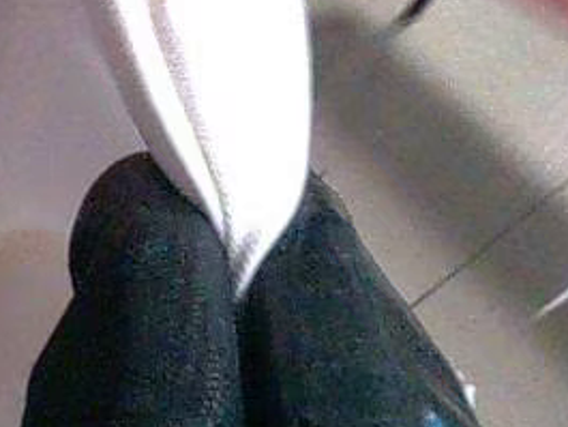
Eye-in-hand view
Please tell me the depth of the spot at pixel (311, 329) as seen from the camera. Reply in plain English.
Around 6.7 centimeters.
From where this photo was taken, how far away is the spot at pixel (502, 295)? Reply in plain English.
104.0 centimeters, roughly.
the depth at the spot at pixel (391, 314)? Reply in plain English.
6.9 centimeters or so.
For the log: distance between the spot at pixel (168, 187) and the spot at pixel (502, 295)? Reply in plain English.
Roughly 100.0 centimeters in a straight line.
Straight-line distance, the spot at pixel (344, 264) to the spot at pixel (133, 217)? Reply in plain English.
Best guess: 1.7 centimeters.
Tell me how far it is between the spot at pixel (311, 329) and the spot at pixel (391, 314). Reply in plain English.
Roughly 0.6 centimeters in a straight line.
